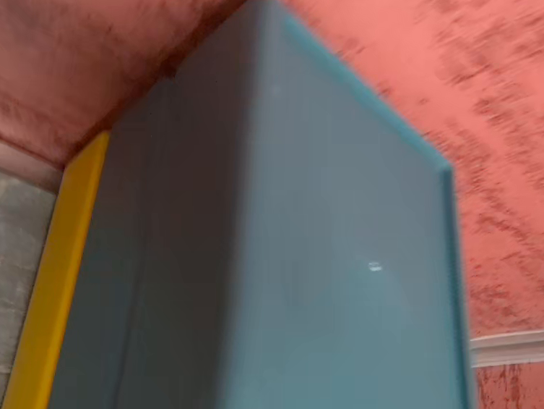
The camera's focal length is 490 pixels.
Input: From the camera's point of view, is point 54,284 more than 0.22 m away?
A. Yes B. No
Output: A.
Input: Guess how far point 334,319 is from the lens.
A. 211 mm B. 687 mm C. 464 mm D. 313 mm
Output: A.
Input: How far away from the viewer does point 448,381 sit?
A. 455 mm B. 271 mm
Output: B.
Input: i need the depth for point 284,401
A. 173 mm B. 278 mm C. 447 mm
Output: A.
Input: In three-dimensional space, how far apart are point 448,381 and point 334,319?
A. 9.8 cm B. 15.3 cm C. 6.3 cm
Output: A.
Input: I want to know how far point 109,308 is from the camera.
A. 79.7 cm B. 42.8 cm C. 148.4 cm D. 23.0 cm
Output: D.
